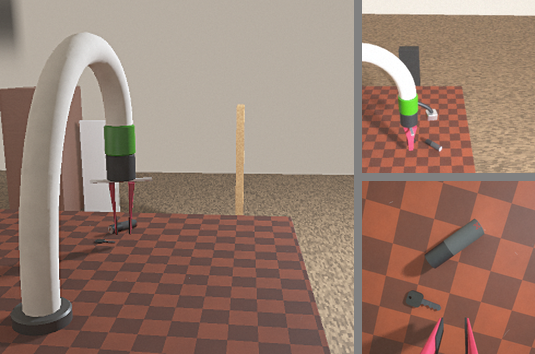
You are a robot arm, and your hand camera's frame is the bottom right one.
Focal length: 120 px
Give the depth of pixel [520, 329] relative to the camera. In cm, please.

15.4 centimeters, roughly.

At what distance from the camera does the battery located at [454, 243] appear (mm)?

That's 131 millimeters.

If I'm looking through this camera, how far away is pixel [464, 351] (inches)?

Around 6.6 inches.

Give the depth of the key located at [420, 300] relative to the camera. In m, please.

0.163 meters, roughly.

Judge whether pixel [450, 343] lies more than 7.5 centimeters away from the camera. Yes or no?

yes

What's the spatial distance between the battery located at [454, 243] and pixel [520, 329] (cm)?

roughly 14.3 centimeters

